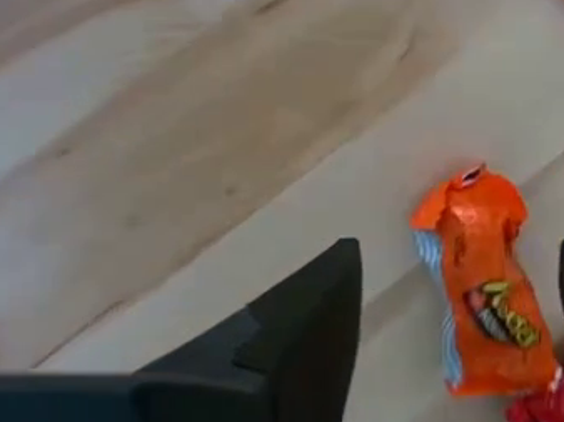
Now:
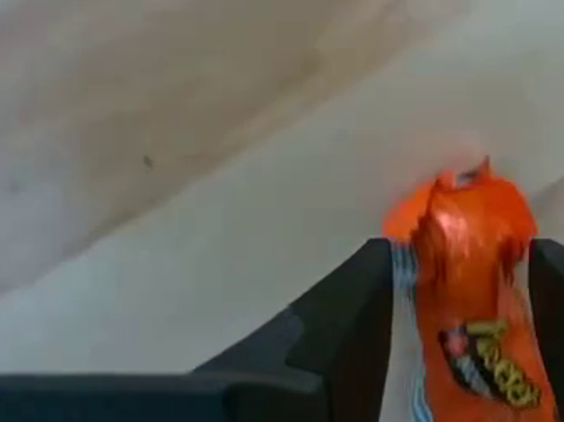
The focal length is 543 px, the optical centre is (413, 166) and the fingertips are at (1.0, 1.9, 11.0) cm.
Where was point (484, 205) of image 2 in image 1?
[487, 197]
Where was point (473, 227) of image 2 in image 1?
[481, 214]
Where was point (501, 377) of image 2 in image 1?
[511, 324]
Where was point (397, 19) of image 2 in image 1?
[408, 66]
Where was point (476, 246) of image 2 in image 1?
[485, 227]
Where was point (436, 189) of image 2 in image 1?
[450, 189]
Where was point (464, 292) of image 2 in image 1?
[480, 262]
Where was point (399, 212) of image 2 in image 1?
[423, 209]
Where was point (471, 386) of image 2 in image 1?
[490, 332]
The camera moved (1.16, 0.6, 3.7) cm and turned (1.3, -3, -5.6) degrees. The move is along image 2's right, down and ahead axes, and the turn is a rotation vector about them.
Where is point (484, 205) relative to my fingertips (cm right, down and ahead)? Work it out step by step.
Match in image 1: (487, 197)
Lens distortion: small
Without the rotation = (487, 197) rotated by (-1.3, 3, 5.6) degrees = (512, 218)
Parallax in x = 512 - 484 = 28 px
Pixels from centre = 512 - 413 = 99 px
Depth = (focal length · move right - pixels from centre · move ahead) / parallax = (543 · 1.16 - 99 · 3.7) / 28 = (629.88 - 366.3) / 28 = 263.58 / 28 = 9.4 cm
Right of the camera = (x - centre x) · depth / focal length = (484 - 413) · 9.4 / 543 = 1.2 cm
Down from the camera = (y - centre y) · depth / focal length = (205 - 166) · 9.4 / 543 = 0.7 cm
Offset = (right, down, depth) - fingertips = (1.2, 0.7, 9.4) - (1.0, 1.9, 11.0) = (0.2, -1.2, -1.6) cm
If I closed now, would that point be between the fingertips? maybe
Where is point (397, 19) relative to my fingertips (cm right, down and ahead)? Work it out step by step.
Match in image 1: (408, 66)
Lens distortion: small
Without the rotation = (408, 66) rotated by (-1.3, 3, 5.6) degrees = (446, 80)
Parallax in y = 80 - 19 = 61 px
Pixels from centre = 80 - 166 = -86 px
Depth = (focal length · move down - pixels from centre · move ahead) / parallax = (543 · 0.6 - (-86) · 3.7) / 61 = (325.8 - (-318.2)) / 61 = 644 / 61 = 10.6 cm
Right of the camera = (x - centre x) · depth / focal length = (397 - 413) · 10.6 / 543 = -0.3 cm
Down from the camera = (y - centre y) · depth / focal length = (19 - 166) · 10.6 / 543 = -2.9 cm
Offset = (right, down, depth) - fingertips = (-0.3, -2.9, 10.6) - (1.0, 1.9, 11.0) = (-1.3, -4.8, -0.4) cm
If I closed now, would that point be between the fingertips? no
